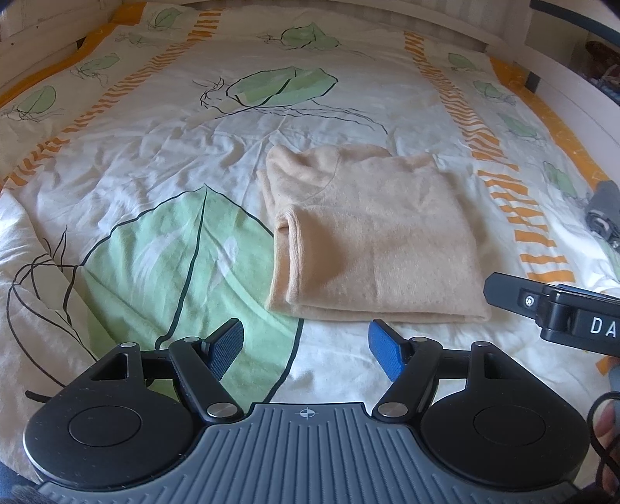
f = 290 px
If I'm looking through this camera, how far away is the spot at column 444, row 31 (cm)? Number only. 86.4
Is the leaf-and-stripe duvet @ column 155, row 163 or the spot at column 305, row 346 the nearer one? spot at column 305, row 346
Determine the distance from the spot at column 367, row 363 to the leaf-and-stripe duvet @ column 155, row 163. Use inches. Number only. 13.4
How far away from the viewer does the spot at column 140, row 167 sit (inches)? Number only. 12.6
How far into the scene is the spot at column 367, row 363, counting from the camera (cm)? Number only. 19.2
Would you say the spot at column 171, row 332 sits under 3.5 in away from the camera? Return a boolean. False
